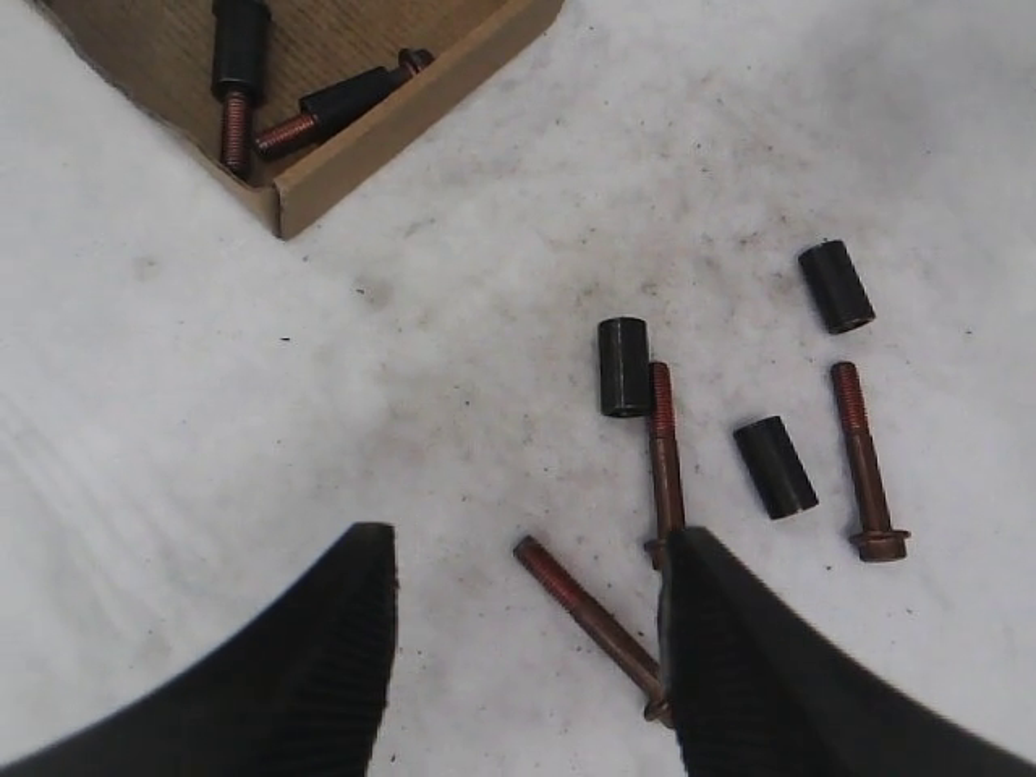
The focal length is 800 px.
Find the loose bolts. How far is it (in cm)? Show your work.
Location: (866, 462)
Endpoints: (832, 385), (888, 561)
Apparent size = √((888 - 832)² + (561 - 385)²) = 185 px
Real size ≈ 6.7 cm
Distance = focal length × real size / apparent size = 800 × 6.7 / 185 = 29.0 cm
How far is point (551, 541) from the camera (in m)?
0.270
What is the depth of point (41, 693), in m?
0.230
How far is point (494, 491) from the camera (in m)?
0.271
